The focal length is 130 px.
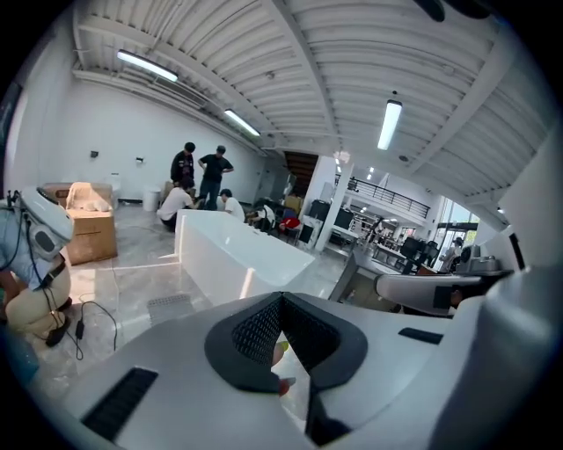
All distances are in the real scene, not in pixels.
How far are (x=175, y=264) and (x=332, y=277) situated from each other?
94.08 inches

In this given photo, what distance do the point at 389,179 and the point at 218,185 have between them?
24.504 feet

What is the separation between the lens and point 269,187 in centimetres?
544.4

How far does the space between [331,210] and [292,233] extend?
1185mm

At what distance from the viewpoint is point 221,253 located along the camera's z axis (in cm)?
86.9

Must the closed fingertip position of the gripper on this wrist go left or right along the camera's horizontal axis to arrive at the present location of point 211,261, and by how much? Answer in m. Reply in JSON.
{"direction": "left", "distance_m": 0.534}

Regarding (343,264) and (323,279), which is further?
(343,264)

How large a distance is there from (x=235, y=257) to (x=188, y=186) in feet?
6.158

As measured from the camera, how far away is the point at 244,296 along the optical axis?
0.771 metres

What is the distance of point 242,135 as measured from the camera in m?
3.740

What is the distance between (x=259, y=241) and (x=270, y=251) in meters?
0.194

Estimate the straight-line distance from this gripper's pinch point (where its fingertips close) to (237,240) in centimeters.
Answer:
147.5

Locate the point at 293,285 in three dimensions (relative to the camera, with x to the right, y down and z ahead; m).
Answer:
(0.092, 0.413, 0.880)

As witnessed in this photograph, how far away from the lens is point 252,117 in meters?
2.779

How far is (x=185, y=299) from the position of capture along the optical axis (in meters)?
0.904

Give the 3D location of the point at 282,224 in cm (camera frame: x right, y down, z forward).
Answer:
(6.2, -3.8, 311.2)

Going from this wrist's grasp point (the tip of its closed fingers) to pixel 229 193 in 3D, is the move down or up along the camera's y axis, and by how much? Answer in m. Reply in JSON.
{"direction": "up", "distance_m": 0.665}

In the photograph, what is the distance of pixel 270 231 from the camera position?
3.335 meters

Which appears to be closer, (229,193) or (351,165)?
(229,193)

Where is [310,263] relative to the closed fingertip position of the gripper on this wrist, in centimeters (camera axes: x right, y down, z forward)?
(27.0, 28.3, 105.1)

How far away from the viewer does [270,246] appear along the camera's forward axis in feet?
4.513

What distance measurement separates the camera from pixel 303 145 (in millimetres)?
3576

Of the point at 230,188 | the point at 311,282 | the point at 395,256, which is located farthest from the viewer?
the point at 230,188

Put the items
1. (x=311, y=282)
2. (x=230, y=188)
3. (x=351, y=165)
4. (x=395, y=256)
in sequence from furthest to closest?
1. (x=230, y=188)
2. (x=351, y=165)
3. (x=395, y=256)
4. (x=311, y=282)

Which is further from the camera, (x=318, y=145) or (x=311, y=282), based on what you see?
(x=318, y=145)

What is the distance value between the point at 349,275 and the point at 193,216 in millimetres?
1636

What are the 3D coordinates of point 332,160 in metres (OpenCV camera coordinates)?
(1.848, -2.351, 4.282)
